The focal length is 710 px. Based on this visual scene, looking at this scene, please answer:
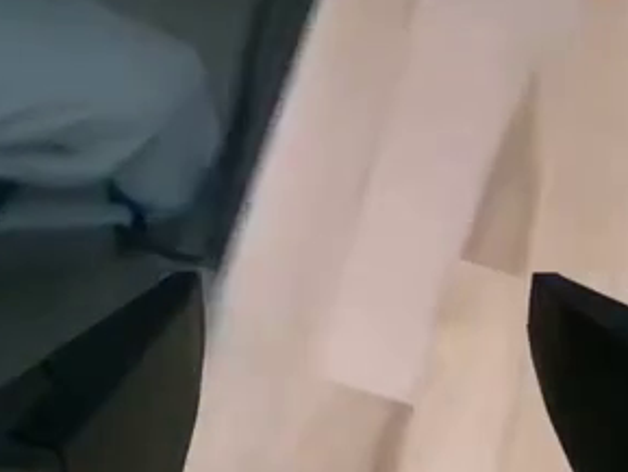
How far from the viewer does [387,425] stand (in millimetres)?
304

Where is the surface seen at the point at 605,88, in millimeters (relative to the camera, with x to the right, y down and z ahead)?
(156, -79, 372)

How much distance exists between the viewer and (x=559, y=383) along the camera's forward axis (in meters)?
0.098

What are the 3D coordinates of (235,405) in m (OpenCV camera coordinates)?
(-0.033, 0.070, 0.300)

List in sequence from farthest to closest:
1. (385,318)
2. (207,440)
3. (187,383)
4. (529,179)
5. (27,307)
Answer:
(27,307) > (529,179) > (385,318) > (207,440) > (187,383)

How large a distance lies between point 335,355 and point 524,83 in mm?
176

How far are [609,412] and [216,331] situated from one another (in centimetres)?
23.8

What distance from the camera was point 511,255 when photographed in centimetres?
33.5

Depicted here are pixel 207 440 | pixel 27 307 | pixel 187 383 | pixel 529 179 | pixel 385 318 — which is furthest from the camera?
pixel 27 307

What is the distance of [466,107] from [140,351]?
12.08 inches

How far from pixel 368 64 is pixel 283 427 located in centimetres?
18.4

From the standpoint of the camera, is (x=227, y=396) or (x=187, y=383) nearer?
(x=187, y=383)

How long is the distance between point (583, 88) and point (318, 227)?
16.5 centimetres

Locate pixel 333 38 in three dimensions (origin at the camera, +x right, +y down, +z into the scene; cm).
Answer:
(1.0, -10.5, 36.6)

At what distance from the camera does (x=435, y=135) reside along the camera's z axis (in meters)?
0.352

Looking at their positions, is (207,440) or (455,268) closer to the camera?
(207,440)

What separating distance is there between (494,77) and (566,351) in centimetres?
29.7

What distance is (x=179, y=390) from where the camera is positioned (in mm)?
92

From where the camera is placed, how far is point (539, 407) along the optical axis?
0.313 m

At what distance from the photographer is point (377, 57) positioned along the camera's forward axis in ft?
1.194

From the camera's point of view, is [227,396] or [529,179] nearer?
[227,396]

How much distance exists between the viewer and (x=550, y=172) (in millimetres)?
352

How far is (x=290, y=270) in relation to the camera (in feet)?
1.055
